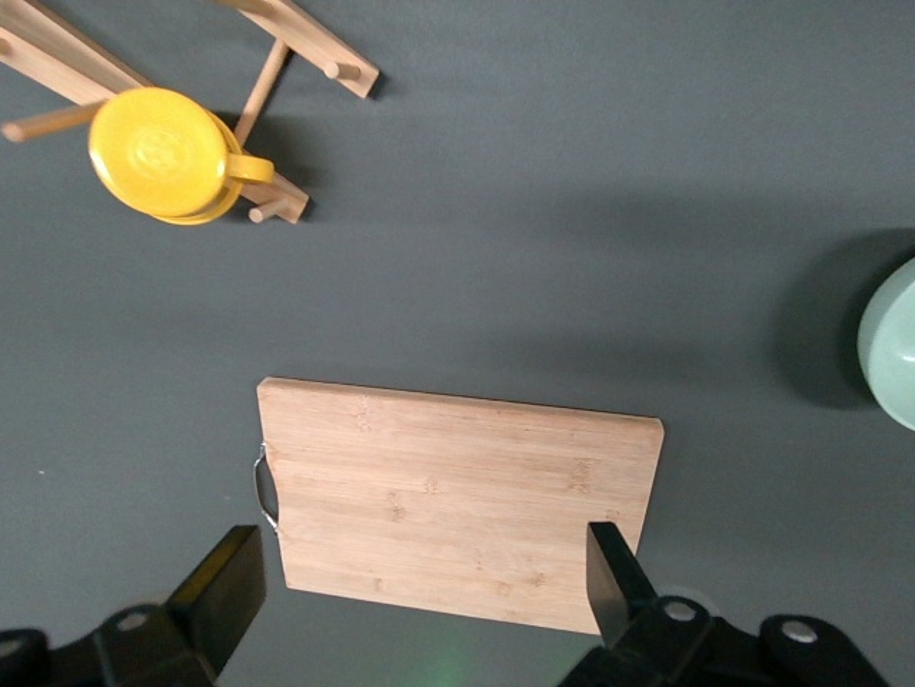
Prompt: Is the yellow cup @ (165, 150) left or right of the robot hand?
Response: left

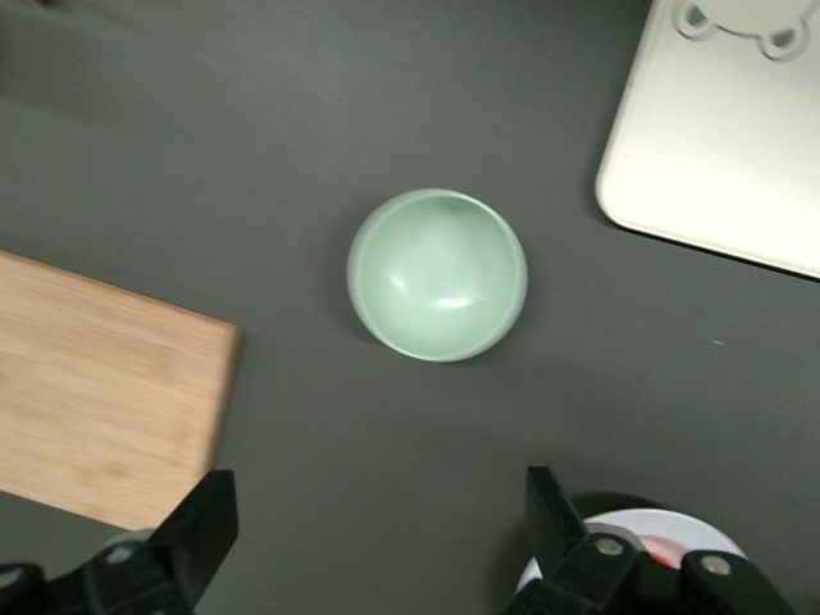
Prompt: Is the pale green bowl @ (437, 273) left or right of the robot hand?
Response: right

